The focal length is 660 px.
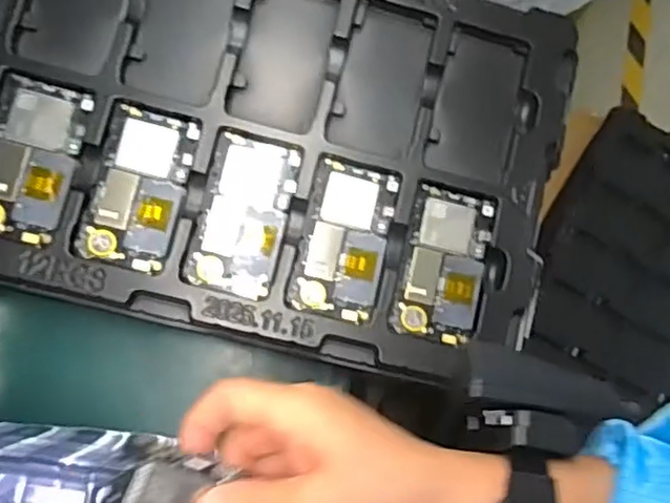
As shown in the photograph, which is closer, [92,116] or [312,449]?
[312,449]

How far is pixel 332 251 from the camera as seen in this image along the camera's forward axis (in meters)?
0.537

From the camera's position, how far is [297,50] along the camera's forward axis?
1.878ft

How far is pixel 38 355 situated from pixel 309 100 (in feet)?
1.026

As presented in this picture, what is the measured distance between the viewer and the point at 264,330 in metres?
0.512

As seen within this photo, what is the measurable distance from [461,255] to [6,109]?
1.228ft

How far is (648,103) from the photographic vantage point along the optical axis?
60.61 inches

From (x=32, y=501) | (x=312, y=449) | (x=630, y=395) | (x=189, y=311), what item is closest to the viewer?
(x=312, y=449)

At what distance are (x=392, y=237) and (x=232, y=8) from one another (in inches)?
9.14

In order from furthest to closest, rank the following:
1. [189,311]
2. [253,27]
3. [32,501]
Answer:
[253,27] → [189,311] → [32,501]

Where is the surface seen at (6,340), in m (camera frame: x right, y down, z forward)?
(-0.270, 0.077, 0.554)

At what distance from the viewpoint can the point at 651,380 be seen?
3.014ft

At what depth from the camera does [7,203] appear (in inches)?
20.24

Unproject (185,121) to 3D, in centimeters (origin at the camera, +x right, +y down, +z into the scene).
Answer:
(-11.8, -10.1, 54.6)

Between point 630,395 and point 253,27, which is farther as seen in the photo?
point 630,395

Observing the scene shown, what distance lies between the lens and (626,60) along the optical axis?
5.020ft

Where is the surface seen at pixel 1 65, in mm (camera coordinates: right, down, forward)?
(-256, -140, 540)

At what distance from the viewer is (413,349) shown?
0.522m

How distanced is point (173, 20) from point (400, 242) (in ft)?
0.882

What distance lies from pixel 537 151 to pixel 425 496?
0.382m

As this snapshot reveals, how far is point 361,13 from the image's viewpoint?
58.6 cm

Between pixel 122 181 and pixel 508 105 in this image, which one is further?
pixel 508 105

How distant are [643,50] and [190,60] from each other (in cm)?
129.4
